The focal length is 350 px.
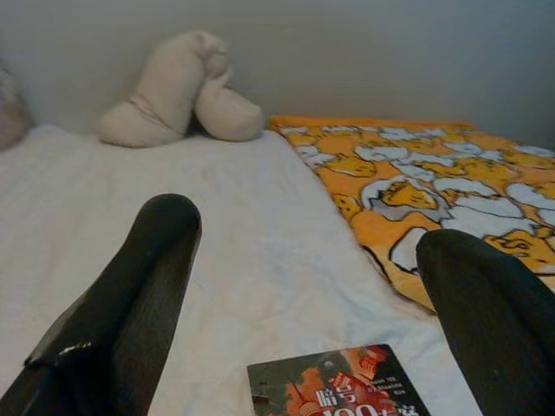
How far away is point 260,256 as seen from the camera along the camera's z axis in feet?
1.701

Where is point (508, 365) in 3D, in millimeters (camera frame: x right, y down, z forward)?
(44, 30, 70)

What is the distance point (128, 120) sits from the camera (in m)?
0.984

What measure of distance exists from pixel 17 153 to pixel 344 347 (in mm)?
939

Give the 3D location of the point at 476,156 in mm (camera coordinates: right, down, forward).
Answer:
(548, -154, 1003)

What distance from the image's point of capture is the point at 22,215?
604 millimetres

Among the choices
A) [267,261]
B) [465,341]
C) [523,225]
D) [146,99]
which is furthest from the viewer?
[146,99]

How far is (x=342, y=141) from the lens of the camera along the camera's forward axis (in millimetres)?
1088

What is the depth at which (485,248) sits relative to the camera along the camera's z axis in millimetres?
86

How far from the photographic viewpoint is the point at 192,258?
0.100 metres

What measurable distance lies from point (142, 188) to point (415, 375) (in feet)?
1.985

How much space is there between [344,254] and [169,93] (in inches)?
29.36

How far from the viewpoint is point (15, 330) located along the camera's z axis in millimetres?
371

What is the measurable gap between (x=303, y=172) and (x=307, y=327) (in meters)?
0.508

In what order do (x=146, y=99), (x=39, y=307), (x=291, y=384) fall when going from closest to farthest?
(x=291, y=384) → (x=39, y=307) → (x=146, y=99)

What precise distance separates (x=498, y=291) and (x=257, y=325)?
0.344 metres

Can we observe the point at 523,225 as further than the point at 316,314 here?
Yes

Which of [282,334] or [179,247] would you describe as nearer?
[179,247]

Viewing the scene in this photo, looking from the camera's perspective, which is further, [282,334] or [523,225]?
[523,225]

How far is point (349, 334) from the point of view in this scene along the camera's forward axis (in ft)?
1.249

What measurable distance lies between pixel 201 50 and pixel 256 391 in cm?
95.8

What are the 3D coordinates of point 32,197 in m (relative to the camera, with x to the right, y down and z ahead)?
(-0.467, -0.027, 0.667)

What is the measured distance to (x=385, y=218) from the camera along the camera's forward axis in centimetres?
61.8
